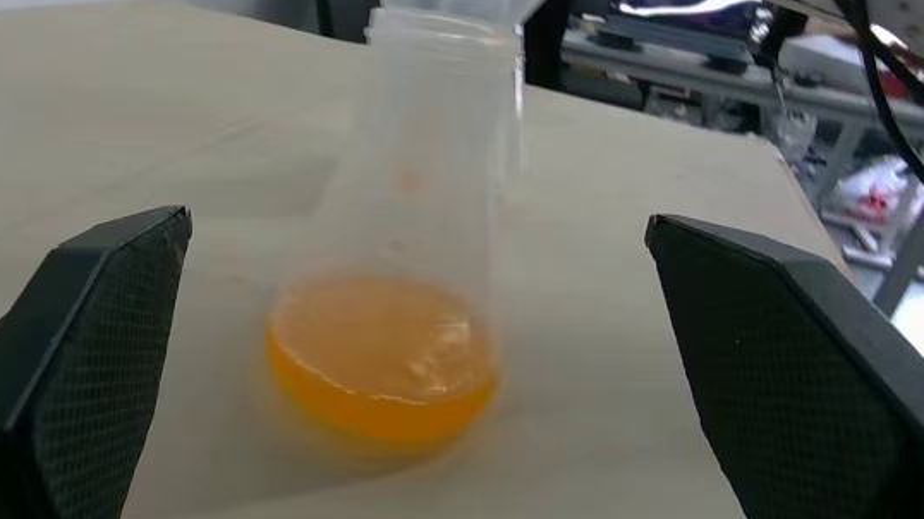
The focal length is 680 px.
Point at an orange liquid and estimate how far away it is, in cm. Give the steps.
Location: (402, 361)
Edge pixels: (270, 360), (495, 360)
Span in pixels = 495 − 270 = 225 px
Real span ≈ 8.3 cm
Distance from the camera = focal length × real span / span in pixels = 680 × 8.3 / 225 = 25.1 cm
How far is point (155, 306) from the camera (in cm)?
8.7
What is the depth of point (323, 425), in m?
0.22
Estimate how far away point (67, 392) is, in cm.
6.2
